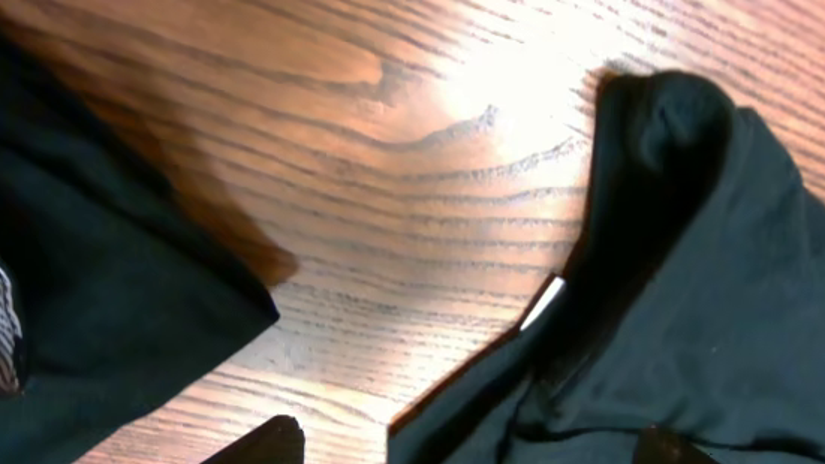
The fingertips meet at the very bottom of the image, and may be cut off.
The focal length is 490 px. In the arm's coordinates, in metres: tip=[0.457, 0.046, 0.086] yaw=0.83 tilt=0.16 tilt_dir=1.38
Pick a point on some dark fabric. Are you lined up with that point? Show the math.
Dark fabric: pixel (734, 328)
Spot straight below the gripper: (436, 269)
Offset right in the image ≈ 0.125 m
Offset up in the image ≈ -0.030 m
Image right, in the arm's axes = (cos(yaw), sin(yaw)) = (cos(0.83), sin(0.83)) = (0.675, 0.738)
Image up, in the arm's axes = (-sin(yaw), cos(yaw)) = (-0.738, 0.675)
Move = offset right × image right + offset up × image up = 0.125 × (0.675, 0.738) + (-0.030) × (-0.738, 0.675) = (0.107, 0.072) m
Target = tip + move = (0.457, 0.046) + (0.107, 0.072) = (0.564, 0.118) m
Length of the move = √(0.107² + 0.072²) = 0.129 m
Lined up (within 0.02 m)? 0.129 ≥ 0.02, so no
